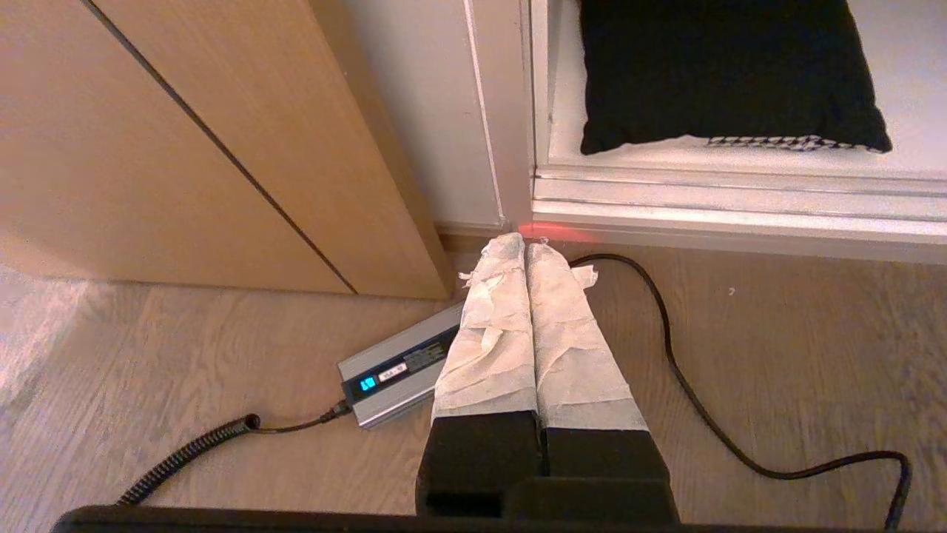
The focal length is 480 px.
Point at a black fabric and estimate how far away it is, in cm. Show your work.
Location: (725, 69)
Endpoints: (588, 77), (870, 77)
Span in the image = 870 − 588 = 282 px
Actual span ≈ 40.4 cm
Depth = focal length × actual span ÷ span in the image = 480 × 40.4 ÷ 282 = 68.8 cm
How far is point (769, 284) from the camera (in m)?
0.743
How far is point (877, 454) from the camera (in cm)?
62.2
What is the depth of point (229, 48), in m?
0.361
